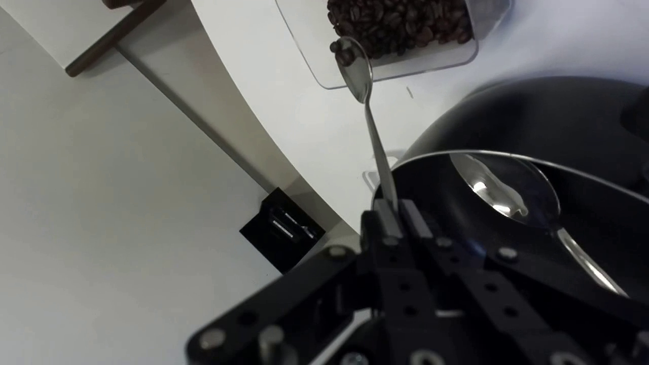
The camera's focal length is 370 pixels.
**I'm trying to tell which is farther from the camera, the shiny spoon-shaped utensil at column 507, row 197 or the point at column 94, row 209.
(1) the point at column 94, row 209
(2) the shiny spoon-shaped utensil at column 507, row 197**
(1)

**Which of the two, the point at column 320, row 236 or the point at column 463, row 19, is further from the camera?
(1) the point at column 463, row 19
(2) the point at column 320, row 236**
(2)

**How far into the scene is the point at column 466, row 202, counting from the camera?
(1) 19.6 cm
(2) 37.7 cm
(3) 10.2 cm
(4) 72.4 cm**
(2)

